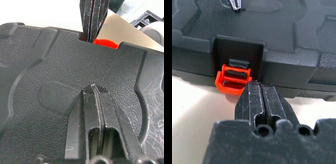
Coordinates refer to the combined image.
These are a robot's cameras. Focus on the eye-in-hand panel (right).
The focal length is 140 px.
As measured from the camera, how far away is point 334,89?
10.6cm

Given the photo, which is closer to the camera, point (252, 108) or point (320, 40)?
point (252, 108)

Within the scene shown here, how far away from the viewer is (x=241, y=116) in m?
0.063

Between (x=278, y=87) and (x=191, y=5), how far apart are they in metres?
0.094

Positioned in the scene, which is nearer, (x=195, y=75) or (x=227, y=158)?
(x=227, y=158)

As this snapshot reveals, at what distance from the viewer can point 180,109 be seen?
0.420ft

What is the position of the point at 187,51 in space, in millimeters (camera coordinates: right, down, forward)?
(-45, -20, 89)

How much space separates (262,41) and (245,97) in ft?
0.128

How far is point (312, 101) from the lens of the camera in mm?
136

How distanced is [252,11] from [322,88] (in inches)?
3.26

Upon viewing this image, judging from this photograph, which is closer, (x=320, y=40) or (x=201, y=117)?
(x=320, y=40)

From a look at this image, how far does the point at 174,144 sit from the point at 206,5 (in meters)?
0.119

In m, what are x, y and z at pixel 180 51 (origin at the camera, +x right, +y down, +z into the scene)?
(-0.050, -0.021, 0.089)

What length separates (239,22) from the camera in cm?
9.9

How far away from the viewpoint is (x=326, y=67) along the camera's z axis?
0.088 metres

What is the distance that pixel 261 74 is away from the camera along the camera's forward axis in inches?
3.78

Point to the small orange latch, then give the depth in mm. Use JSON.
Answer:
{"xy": [232, 82], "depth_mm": 109}

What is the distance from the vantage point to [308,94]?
129 millimetres
